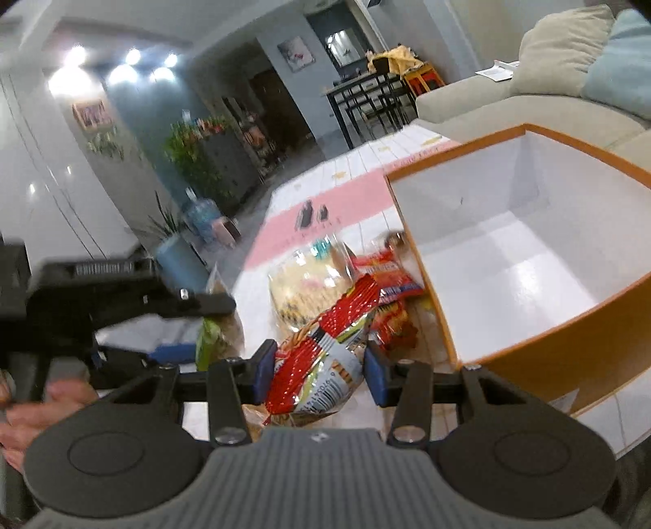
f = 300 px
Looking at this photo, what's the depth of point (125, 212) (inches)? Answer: 78.3
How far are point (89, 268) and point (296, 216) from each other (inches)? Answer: 25.8
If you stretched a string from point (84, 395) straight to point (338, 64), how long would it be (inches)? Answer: 213.2
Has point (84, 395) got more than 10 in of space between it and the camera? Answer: No.
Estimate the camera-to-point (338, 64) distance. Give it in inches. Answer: 164.7
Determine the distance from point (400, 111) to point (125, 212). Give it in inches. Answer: 129.8
